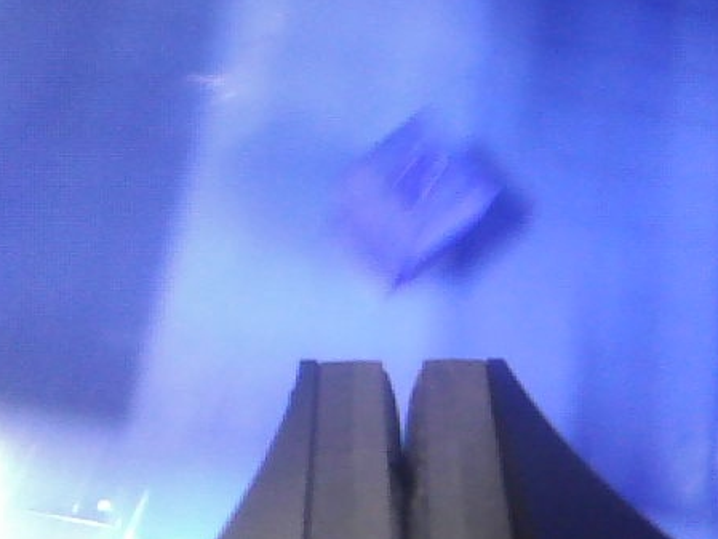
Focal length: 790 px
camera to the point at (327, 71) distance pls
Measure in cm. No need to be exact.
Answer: around 39 cm
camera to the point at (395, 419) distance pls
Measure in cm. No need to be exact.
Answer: around 10 cm
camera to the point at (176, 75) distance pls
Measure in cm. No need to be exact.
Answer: around 37 cm
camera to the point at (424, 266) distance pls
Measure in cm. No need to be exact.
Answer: around 33 cm
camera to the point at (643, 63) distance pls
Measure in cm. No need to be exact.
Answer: around 40 cm
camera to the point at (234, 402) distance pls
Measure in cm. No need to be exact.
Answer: around 31 cm
